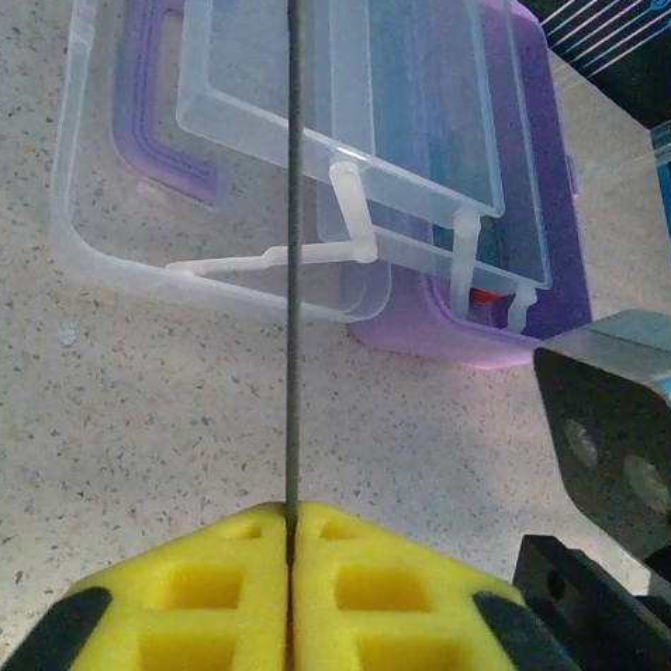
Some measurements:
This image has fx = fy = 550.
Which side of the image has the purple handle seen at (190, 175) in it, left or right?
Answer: left
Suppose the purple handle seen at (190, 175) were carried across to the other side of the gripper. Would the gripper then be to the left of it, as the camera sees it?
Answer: yes
